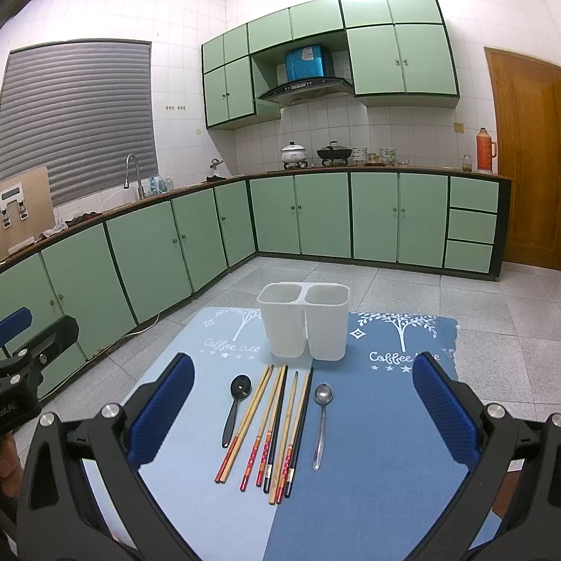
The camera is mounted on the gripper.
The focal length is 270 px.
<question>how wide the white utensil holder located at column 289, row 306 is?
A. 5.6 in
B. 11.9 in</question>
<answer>A</answer>
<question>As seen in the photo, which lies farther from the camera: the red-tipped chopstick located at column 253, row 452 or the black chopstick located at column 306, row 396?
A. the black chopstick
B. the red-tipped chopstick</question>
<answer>A</answer>
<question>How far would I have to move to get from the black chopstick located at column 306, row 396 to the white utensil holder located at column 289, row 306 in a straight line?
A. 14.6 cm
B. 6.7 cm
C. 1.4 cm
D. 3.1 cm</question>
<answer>A</answer>
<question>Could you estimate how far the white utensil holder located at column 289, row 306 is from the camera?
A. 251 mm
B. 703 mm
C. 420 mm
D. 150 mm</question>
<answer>C</answer>
